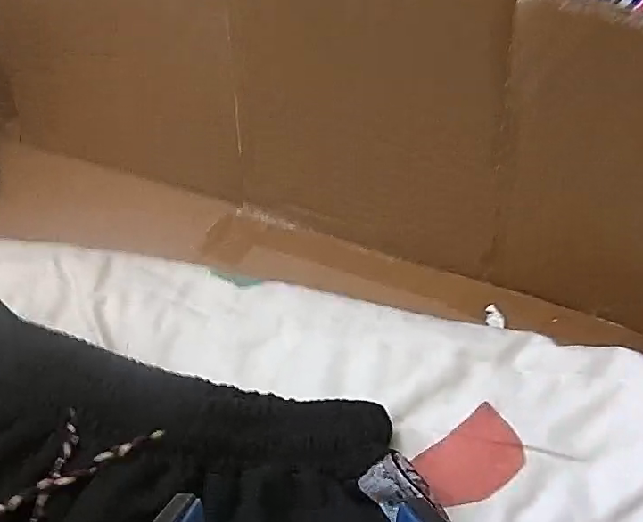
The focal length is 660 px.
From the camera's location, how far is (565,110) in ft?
1.192

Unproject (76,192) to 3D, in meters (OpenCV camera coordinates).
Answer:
(-0.228, -0.069, 0.592)

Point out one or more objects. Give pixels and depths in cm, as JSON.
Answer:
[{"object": "drawstring", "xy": [61, 464], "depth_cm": 32.2}]

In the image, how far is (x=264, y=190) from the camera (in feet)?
1.755

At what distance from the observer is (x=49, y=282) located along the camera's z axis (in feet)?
1.533

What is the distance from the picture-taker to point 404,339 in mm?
415

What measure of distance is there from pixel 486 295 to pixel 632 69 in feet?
0.655

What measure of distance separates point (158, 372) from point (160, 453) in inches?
2.77

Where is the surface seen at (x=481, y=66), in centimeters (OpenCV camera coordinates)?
(9.5, -11.9, 38.0)

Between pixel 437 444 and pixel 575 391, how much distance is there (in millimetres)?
91

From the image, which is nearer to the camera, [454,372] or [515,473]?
[515,473]

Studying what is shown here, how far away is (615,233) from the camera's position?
0.395 meters

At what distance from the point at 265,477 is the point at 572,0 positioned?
0.298 m

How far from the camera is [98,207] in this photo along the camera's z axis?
1.869 ft

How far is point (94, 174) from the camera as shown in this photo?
24.14 inches

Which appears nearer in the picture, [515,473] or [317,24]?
[515,473]

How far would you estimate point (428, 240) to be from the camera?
0.480 m
